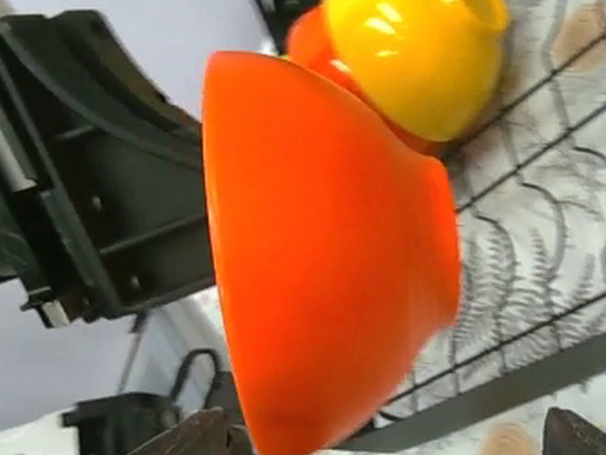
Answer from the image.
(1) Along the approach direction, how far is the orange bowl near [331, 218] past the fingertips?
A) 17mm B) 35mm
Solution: B
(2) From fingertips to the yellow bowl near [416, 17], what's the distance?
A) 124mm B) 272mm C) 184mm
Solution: B
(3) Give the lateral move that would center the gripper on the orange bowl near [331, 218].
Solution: 11mm left.
